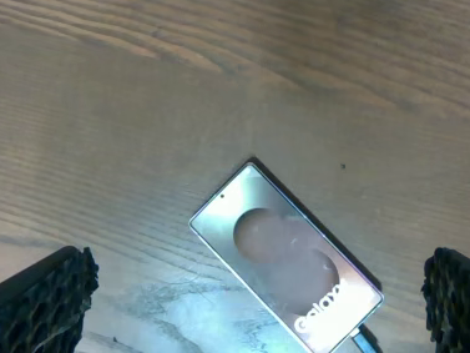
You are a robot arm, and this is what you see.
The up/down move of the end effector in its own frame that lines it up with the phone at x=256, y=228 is 16 centimeters down.
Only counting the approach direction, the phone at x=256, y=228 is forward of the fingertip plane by 21 centimeters.
